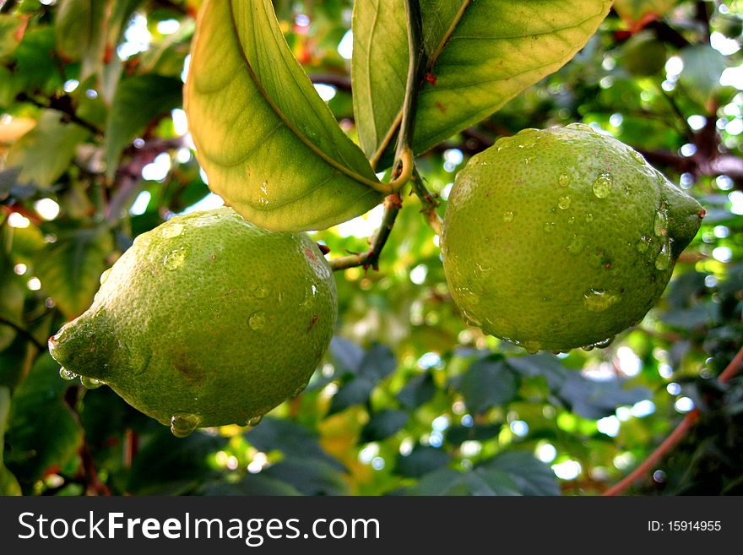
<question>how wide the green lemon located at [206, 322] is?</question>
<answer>About 0.063 m</answer>
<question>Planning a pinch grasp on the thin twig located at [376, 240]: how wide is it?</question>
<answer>About 0.004 m</answer>
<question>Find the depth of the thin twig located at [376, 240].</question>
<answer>About 0.322 m</answer>
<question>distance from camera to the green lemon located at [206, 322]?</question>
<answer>About 0.290 m</answer>
